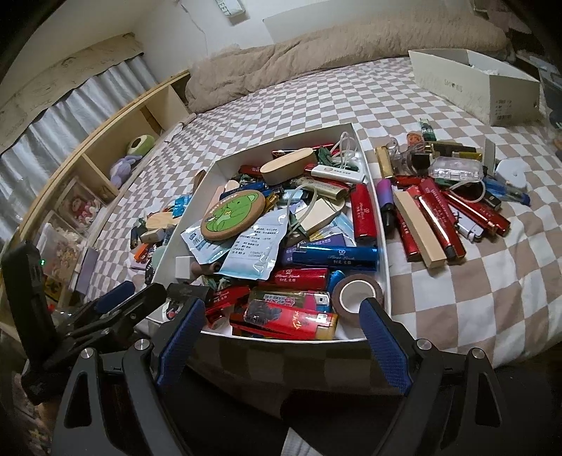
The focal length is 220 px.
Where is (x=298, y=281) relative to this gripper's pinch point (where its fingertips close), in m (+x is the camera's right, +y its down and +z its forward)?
(0.013, -0.001, 0.062)

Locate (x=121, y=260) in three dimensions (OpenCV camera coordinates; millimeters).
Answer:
(-372, 43, 396)

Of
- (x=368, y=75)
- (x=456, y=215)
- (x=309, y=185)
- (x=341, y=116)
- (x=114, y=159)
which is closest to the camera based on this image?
(x=456, y=215)

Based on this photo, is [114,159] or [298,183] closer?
[298,183]

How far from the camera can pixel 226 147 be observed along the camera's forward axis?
22.36 inches

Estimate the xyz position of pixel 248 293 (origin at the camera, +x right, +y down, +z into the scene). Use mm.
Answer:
(-34, 51, 208)

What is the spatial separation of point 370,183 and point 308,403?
0.921 ft

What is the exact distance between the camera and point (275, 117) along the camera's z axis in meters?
0.565

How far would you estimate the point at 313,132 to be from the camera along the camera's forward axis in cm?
31.8

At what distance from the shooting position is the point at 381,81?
1.608 ft

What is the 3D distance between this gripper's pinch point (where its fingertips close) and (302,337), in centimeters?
4.5

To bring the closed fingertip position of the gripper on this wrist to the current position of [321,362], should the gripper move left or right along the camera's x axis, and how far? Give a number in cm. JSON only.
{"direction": "right", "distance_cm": 3.2}

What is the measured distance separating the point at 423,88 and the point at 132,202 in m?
0.959

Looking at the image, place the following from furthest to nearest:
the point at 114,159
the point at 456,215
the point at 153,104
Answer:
the point at 153,104 > the point at 114,159 > the point at 456,215

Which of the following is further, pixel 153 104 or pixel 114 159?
pixel 153 104

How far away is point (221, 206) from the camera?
0.995 ft

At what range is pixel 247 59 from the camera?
82.5cm

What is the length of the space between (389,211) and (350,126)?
172 millimetres

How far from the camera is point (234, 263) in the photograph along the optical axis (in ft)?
0.738

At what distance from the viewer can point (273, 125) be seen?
20.82 inches

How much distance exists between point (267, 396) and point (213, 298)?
19.6cm

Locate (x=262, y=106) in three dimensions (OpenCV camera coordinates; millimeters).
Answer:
(-74, -483, 666)

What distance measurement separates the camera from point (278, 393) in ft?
0.890

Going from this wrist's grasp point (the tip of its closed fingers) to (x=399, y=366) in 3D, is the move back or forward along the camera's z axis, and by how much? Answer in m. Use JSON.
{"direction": "back", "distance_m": 0.067}

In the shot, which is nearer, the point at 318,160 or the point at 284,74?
the point at 318,160

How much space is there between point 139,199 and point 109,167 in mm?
527

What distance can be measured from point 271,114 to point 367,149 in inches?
16.49
